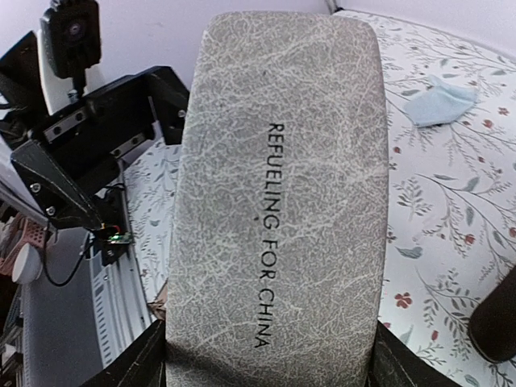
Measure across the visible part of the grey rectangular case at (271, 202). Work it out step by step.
Physical size: about 6.1 cm
Edges: (176, 196), (386, 210)
Size in pixels = sqrt((386 - 176)^2 + (210 - 196)^2) = 210 px
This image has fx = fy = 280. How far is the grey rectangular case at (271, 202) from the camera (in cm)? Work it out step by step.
Distance from the camera = focal length * physical size / size in pixels = 280 * 6.1 / 210 = 8.1 cm
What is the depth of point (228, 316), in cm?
7.2
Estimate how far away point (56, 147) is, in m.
0.16
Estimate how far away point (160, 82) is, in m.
0.18
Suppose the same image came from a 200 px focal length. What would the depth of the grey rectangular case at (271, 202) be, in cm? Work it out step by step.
Distance from the camera = focal length * physical size / size in pixels = 200 * 6.1 / 210 = 5.8 cm
